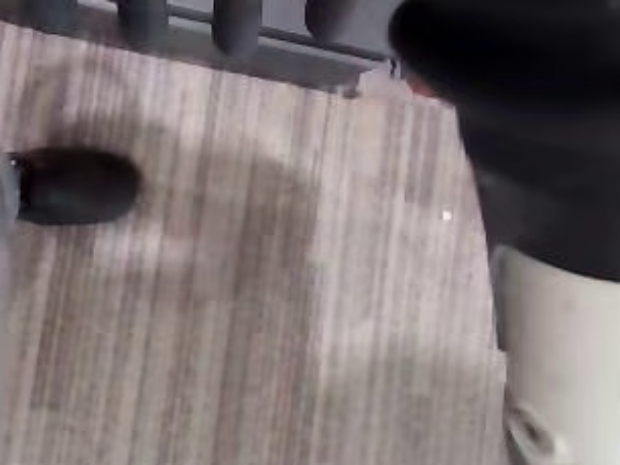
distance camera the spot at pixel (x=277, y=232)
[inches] 24.1 in
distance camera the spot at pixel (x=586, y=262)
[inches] 3.4 in
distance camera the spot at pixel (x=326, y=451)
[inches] 25.0 in
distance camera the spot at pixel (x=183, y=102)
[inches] 22.6 in
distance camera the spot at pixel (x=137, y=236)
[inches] 22.0 in
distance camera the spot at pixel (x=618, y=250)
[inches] 3.2 in
